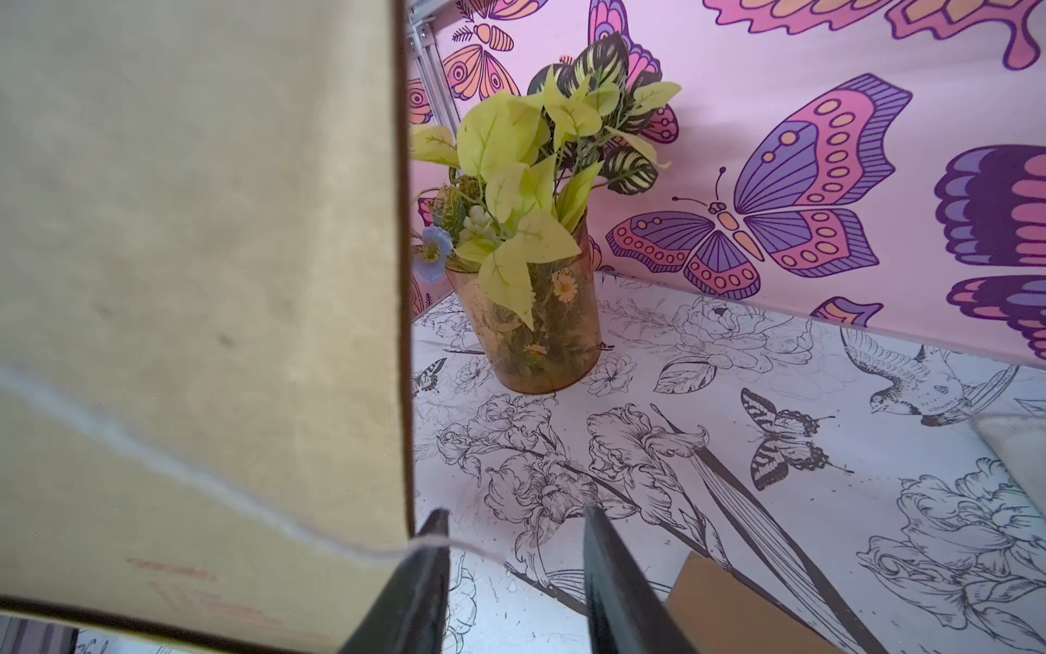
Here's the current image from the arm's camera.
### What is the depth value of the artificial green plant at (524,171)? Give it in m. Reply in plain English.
About 0.239 m.

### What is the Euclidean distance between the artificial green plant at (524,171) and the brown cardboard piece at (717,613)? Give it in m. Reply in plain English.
It's about 0.294 m.

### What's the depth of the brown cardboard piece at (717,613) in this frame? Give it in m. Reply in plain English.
Depth: 0.236 m.

